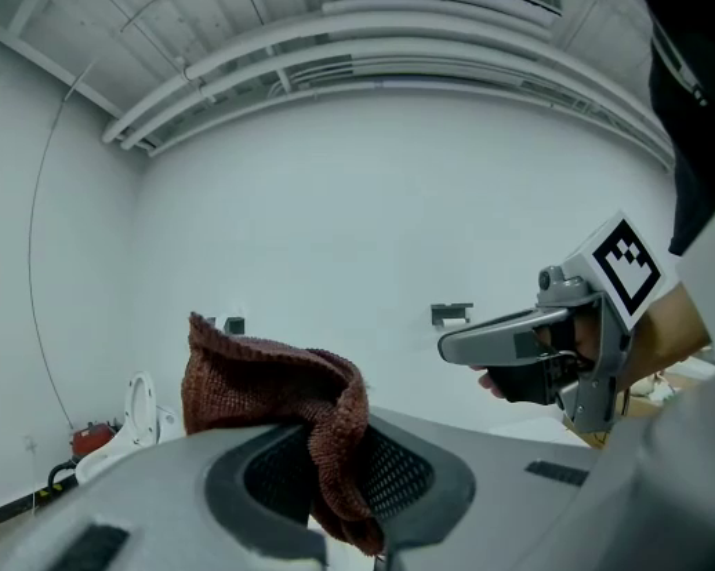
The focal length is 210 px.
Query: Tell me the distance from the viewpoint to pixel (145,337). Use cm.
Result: Roughly 102.4 cm from the viewpoint.
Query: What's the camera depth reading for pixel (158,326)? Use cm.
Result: The camera is 103.1 cm from pixel (158,326).
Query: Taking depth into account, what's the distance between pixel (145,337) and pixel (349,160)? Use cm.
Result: The distance is about 182.0 cm.
